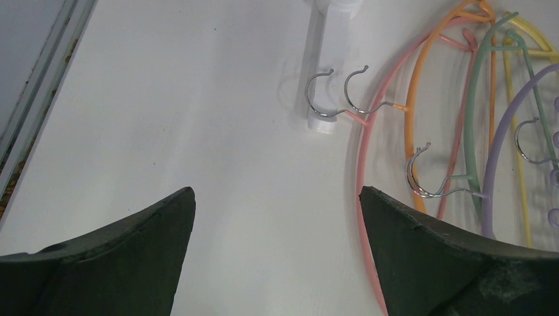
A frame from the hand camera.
Find the distance between the spot at pixel column 16, row 74 and the camera.
=> 32.4 cm
Compute the depth of the spot at pixel column 540, row 27 in camera coordinates.
=> 38.8 cm
Please tell me the depth of the spot at pixel column 150, row 103 as seen from the camera.
=> 31.4 cm
the depth at the spot at pixel column 432, row 108?
=> 34.6 cm
If you measured from the camera, would the spot at pixel column 349, row 115 or the spot at pixel column 397, row 291 be closer?
=> The spot at pixel column 397, row 291
What's the distance from my viewpoint to the spot at pixel column 484, row 170?
=> 31.2 cm
